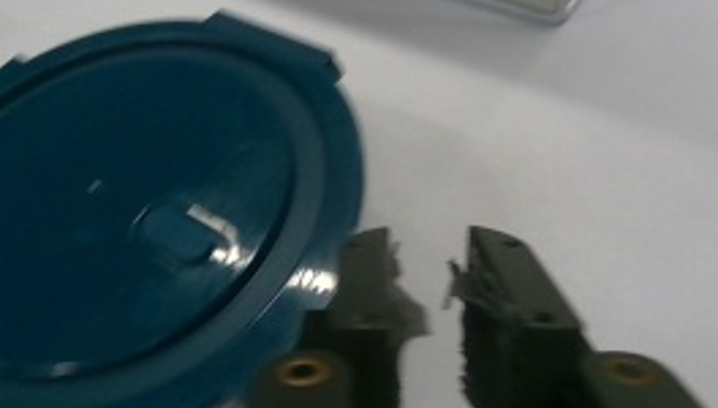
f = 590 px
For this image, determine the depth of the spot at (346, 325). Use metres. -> 0.079 m
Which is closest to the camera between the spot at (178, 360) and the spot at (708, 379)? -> The spot at (178, 360)
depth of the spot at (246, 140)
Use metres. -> 0.175 m
